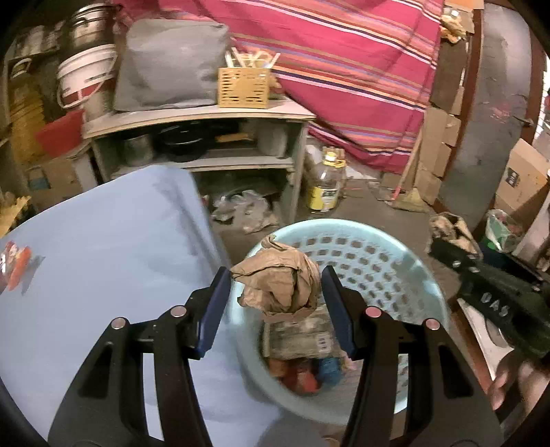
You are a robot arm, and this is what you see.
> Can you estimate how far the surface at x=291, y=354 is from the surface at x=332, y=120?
The straight-line distance between the surface at x=332, y=120 and the surface at x=291, y=354 is 104.3 cm.
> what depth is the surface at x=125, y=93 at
Looking through the camera, the surface at x=125, y=93 is about 57.4 cm away.
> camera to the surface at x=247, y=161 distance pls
The camera is separated from the surface at x=247, y=161 by 73.0 cm.
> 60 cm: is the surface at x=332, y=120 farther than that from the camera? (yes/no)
Yes
